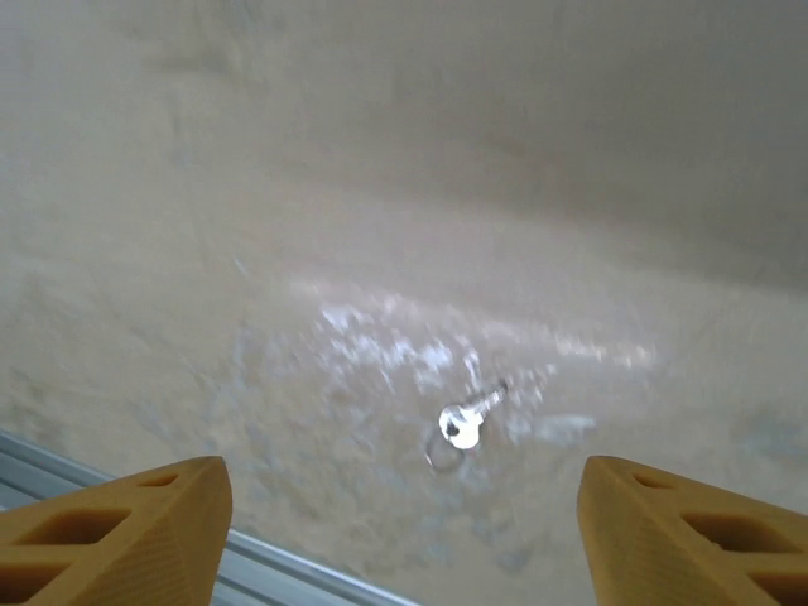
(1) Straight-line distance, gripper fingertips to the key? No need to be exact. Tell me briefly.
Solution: Looks like 3 inches.
